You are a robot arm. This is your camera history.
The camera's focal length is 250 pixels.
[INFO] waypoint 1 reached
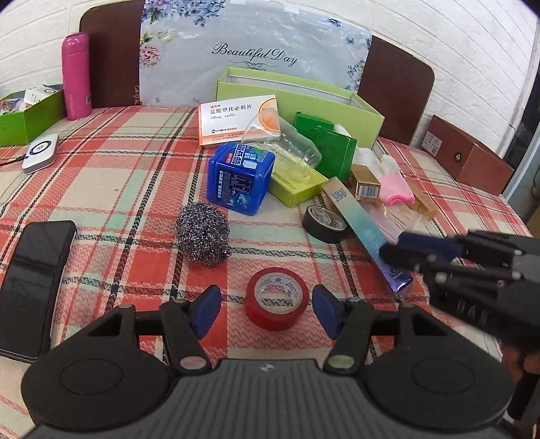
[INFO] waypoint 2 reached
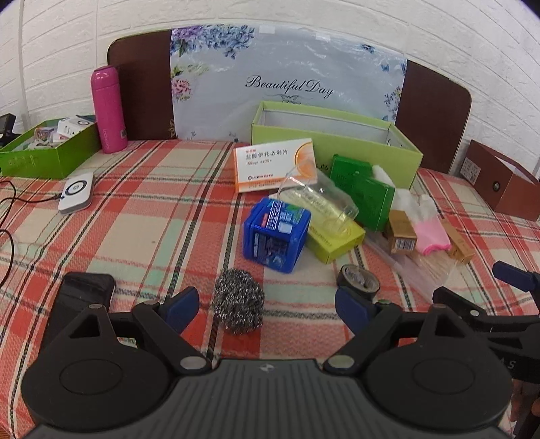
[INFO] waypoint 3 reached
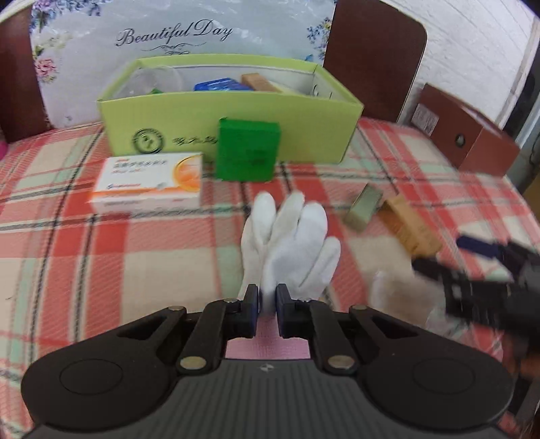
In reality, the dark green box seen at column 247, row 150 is 2.4 in wide.
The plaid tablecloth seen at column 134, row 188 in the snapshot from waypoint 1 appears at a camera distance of 10.1 in.
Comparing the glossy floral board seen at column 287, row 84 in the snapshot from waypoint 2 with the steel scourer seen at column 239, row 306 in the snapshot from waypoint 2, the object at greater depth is the glossy floral board.
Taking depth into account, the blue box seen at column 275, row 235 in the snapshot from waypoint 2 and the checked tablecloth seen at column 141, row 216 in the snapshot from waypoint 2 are 7.5 in apart.
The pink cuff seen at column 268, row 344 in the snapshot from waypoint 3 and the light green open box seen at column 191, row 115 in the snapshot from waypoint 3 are 8.3 in apart.
